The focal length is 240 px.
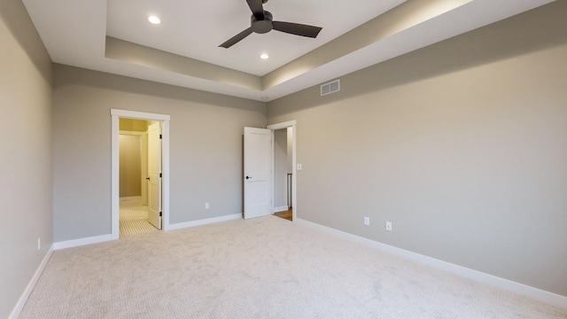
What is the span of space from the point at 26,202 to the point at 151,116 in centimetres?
231

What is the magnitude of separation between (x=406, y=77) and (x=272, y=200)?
12.5ft

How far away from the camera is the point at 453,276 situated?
276 centimetres

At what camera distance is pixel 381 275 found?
9.12 ft

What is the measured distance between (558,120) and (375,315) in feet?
7.86

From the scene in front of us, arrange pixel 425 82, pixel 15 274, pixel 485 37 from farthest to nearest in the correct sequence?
1. pixel 425 82
2. pixel 485 37
3. pixel 15 274

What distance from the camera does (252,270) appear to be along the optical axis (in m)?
2.88

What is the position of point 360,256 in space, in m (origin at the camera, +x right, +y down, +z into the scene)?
(1.04, 1.32, 3.31)

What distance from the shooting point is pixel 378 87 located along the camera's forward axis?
3.60 m

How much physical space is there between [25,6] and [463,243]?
5.03 meters

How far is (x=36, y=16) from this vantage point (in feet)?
7.91

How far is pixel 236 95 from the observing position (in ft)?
17.1

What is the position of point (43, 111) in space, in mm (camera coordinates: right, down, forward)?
(-2986, -602, 3041)

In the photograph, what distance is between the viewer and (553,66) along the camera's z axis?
7.32 feet

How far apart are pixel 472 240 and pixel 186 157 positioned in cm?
455

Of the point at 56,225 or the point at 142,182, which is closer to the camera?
the point at 56,225

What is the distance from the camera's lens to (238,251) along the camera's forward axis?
3.48 meters

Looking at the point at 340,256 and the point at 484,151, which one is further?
the point at 340,256

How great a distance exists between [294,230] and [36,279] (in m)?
3.40

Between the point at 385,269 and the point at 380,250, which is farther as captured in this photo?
the point at 380,250

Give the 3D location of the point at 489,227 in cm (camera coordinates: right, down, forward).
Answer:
(218, 72, 258)

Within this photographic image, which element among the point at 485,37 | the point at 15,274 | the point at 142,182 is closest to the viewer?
the point at 15,274

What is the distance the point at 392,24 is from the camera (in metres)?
2.77
